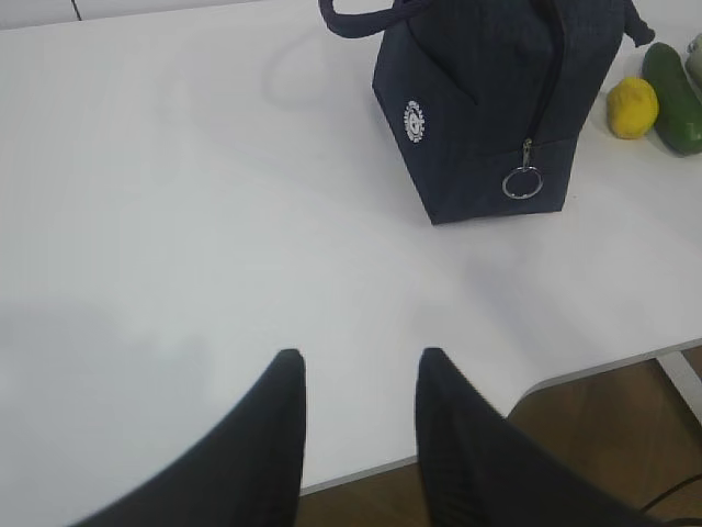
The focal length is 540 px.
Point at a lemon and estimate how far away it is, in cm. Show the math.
Pixel: (634, 107)
Edge pixels: (632, 77), (632, 138)
Size in pixels = 138 - 77 = 61 px
True size ≈ 5.4 cm
Distance from the camera = focal length · true size / size in pixels = 540 · 5.4 / 61 = 47.8 cm
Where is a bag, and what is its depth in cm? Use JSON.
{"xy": [483, 99], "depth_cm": 34.5}
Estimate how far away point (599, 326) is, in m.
0.376
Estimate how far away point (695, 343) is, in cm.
37.9
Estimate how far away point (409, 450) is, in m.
0.320
